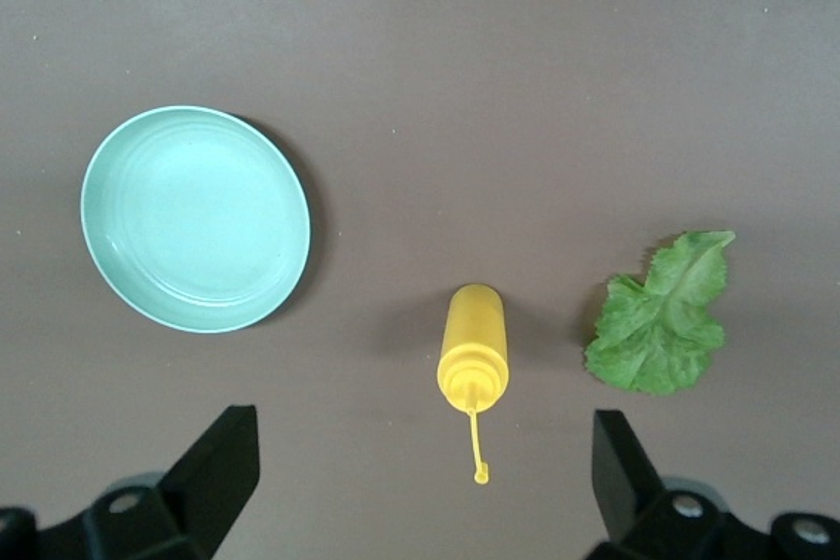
As a diptych made by cutting this image in two, which panel shows the green lettuce leaf, right or left?
A: left
B: right
B
Keeping the green lettuce leaf visible while masking the yellow squeeze bottle near [472, 366], from which side of the image should a card slide in: left or right?
A: right
B: left
B
Pulled directly away from the camera, would the yellow squeeze bottle near [472, 366] lead the way ahead of the green lettuce leaf?
A: yes
B: no
B
